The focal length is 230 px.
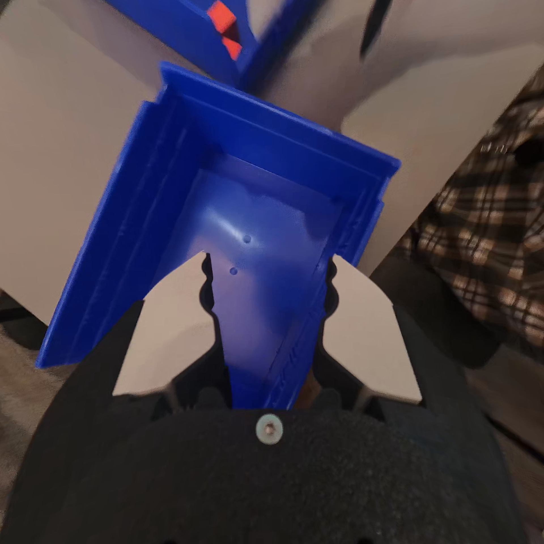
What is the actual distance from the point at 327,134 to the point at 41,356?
30.4 centimetres

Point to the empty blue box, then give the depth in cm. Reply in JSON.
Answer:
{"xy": [294, 138], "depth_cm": 20.1}

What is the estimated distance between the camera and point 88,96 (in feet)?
0.963

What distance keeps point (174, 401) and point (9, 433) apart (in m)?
1.843

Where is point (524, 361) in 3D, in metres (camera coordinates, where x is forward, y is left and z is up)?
(1.003, -1.108, -0.394)

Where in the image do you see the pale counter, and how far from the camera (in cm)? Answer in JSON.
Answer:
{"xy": [59, 147], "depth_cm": 29.7}

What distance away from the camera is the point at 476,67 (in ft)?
0.884

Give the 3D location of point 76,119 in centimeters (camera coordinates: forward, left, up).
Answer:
(29.5, 25.2, 19.7)

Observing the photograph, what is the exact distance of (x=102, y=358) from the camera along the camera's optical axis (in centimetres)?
6.7

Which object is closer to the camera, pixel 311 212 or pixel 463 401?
pixel 463 401

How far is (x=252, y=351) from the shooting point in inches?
11.39

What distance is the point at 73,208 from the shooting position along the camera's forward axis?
298 mm

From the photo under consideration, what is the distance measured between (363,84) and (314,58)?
0.069 meters

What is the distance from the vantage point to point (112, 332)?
0.075 metres

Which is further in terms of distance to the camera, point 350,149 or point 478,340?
point 478,340

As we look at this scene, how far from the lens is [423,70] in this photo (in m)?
0.273

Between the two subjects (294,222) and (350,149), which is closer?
(350,149)

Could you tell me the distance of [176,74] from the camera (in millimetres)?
185

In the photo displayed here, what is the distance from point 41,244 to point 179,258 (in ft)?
0.618
